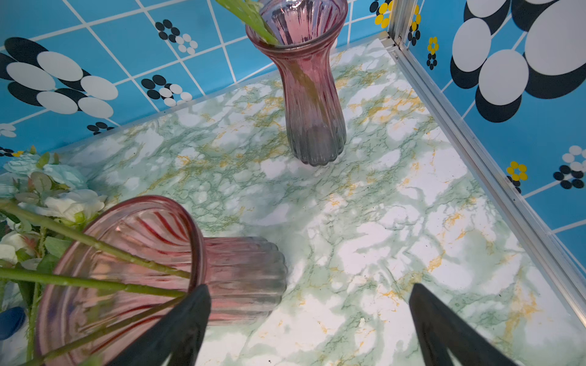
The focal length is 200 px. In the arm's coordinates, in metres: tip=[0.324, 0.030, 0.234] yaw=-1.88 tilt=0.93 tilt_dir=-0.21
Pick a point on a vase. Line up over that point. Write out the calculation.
Vase: pixel (306, 23)
Spot straight below the gripper: (324, 291)
Offset right in the picture ~ -0.005 m
Offset up in the picture ~ 0.248 m
Picture right, in the arm's axes = (cos(yaw), sin(yaw)) = (cos(-1.88), sin(-1.88)) = (-0.304, -0.953)
Picture up, in the arm's axes = (-sin(yaw), cos(yaw)) = (0.953, -0.304)
Move = offset right * picture right + offset up * picture up = -0.005 * (-0.304, -0.953) + 0.248 * (0.953, -0.304) = (0.238, -0.071) m
Target = tip + move = (0.324, 0.030) + (0.238, -0.071) = (0.562, -0.041) m
Distance to move = sqrt(0.238**2 + (-0.071)**2) = 0.248 m
Lined up before moving (within 0.02 m)? 0.248 >= 0.02, so no
